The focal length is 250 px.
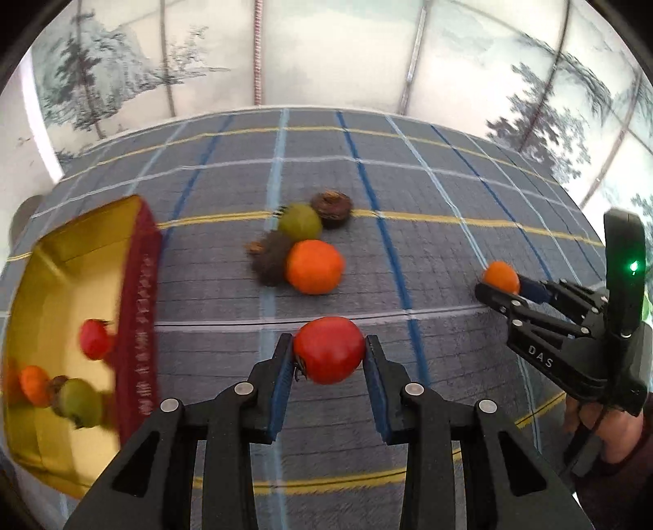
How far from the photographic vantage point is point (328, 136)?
1.111ft

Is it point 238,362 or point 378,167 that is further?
point 378,167

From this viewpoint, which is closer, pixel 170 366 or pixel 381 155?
pixel 170 366

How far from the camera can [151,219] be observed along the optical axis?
177mm

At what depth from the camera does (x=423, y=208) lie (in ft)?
0.838

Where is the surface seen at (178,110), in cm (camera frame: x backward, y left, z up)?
(-76.2, 64.0, 71.6)

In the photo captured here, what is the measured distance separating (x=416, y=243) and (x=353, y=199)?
7.9cm

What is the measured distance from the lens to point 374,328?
0.170 metres

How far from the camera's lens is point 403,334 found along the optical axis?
169 millimetres

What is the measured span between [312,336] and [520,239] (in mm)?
302

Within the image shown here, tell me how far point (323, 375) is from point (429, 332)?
0.334ft

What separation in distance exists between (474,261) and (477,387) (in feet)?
0.411

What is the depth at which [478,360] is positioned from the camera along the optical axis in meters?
0.160

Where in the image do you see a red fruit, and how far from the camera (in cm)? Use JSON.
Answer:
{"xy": [329, 350], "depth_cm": 10.4}

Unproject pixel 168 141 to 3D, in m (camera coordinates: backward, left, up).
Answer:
(-0.326, 0.278, 0.235)

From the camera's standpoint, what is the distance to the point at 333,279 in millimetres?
168

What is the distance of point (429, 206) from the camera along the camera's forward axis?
0.260 meters

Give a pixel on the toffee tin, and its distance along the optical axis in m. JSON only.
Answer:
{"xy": [135, 285], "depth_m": 0.134}

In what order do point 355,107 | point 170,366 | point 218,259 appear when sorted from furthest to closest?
point 355,107 > point 218,259 > point 170,366
